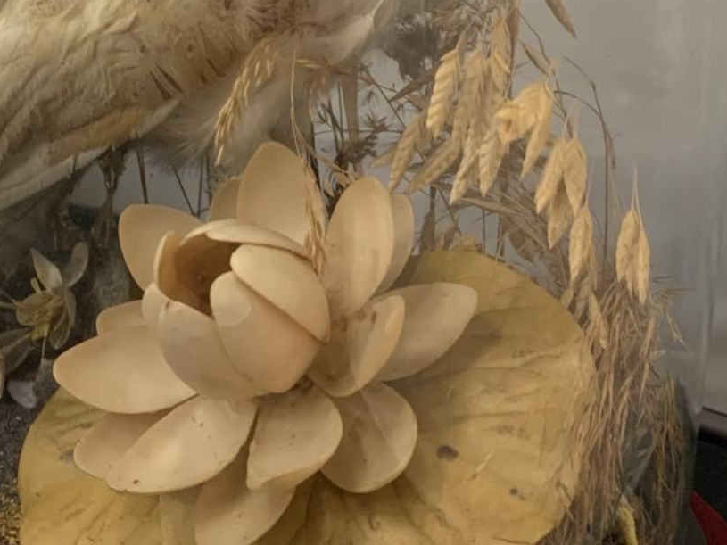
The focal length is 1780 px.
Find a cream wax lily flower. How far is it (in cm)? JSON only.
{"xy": [262, 350], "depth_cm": 44.2}
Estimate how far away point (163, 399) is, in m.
0.478
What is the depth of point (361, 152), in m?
0.514
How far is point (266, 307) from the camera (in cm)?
44.0
